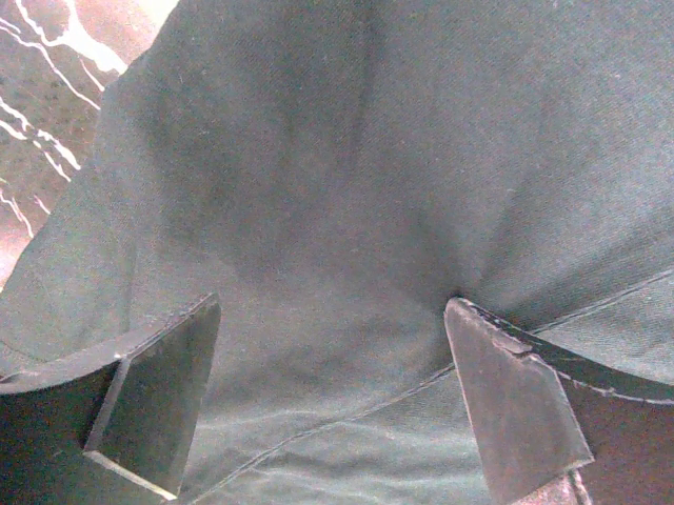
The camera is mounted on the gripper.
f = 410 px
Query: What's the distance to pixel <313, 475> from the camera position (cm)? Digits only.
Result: 21.9
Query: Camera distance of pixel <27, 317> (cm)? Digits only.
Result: 24.5
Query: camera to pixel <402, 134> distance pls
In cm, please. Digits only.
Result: 12.2
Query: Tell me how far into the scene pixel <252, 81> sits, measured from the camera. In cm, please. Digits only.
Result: 12.8
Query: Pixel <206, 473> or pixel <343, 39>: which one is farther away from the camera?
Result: pixel <206, 473>
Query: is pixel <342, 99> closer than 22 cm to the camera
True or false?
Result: True.
